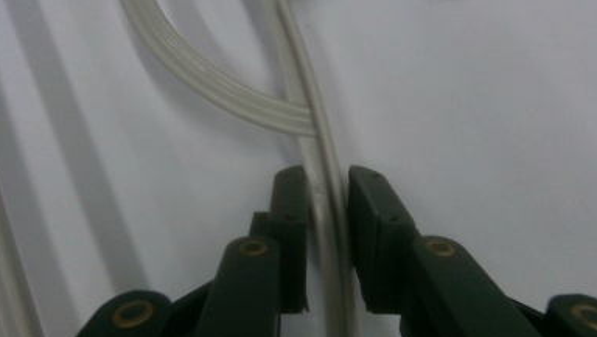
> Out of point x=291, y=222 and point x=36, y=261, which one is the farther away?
point x=36, y=261
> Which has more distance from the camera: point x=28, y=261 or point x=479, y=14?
point x=479, y=14
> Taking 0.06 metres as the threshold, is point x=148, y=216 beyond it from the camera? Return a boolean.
true
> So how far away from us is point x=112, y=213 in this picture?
approx. 0.107 metres
